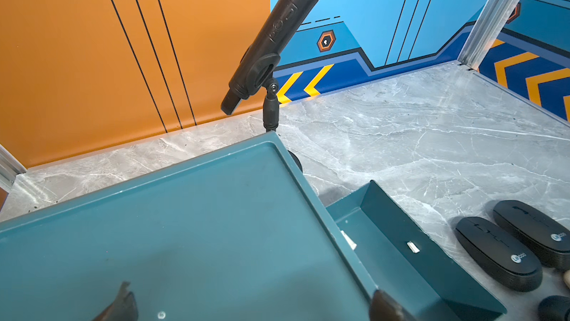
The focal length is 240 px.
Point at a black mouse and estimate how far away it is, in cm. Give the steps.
Position in the image: (501, 254)
Endpoints: (485, 271), (511, 235)
Apparent size = sqrt((511 - 485)^2 + (271 - 235)^2) = 44 px
Actual size: about 6.0 cm
Depth = focal length * actual size / apparent size = 240 * 6.0 / 44 = 32.7 cm
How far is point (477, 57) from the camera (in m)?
0.671
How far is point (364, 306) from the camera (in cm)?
11.4
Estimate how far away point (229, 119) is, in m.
0.574
